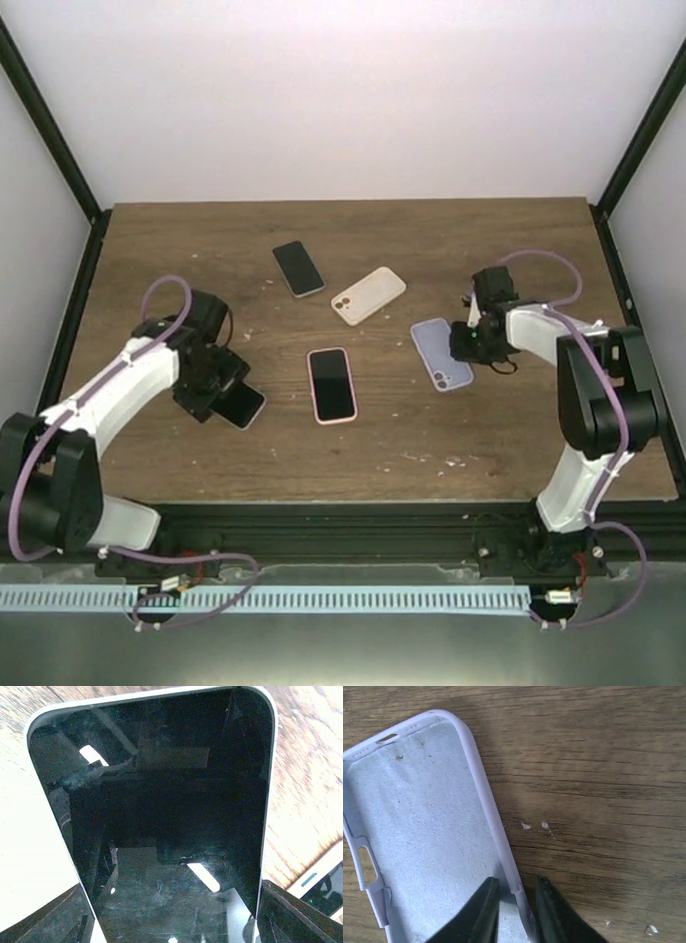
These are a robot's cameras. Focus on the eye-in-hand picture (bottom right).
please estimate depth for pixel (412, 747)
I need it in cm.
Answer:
9.9 centimeters
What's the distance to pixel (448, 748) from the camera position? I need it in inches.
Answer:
3.7 inches
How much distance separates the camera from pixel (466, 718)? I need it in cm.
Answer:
9.4 centimeters
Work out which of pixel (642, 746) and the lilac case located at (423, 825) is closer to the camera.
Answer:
pixel (642, 746)
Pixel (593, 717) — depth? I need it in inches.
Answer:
3.3 inches
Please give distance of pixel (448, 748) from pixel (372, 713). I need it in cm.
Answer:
4.7 centimeters
